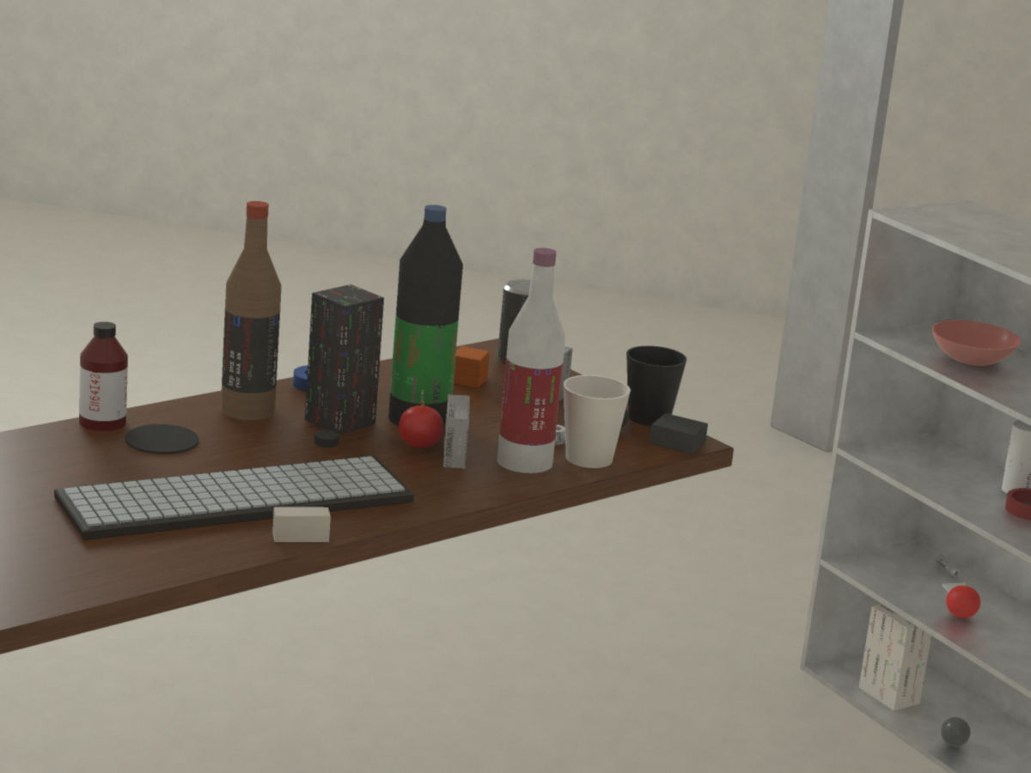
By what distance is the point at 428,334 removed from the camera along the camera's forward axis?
9.715 feet

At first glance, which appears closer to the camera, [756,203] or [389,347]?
[389,347]

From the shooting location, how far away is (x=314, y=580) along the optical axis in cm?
434.5

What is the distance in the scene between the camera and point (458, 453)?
113.63 inches

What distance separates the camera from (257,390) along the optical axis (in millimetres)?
2978

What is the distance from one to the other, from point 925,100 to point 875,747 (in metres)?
2.532

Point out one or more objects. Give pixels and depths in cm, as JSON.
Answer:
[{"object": "bottle", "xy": [533, 375], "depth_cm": 285.2}, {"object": "box", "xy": [679, 433], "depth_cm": 301.6}]

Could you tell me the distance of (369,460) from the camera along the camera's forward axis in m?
2.848

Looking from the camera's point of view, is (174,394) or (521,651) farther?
(174,394)

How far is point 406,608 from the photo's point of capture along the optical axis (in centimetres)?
426.2

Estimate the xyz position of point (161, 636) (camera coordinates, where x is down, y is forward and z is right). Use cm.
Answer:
(47.2, 406.0, -66.8)

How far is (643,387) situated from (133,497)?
783 mm

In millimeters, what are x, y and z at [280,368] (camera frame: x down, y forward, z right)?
(-47, 5474, -597)

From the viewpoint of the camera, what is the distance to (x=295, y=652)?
4.050 metres

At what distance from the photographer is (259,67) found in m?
6.344

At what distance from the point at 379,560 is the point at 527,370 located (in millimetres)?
1680

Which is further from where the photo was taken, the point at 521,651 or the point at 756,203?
the point at 756,203

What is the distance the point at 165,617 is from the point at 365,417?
4.244 feet
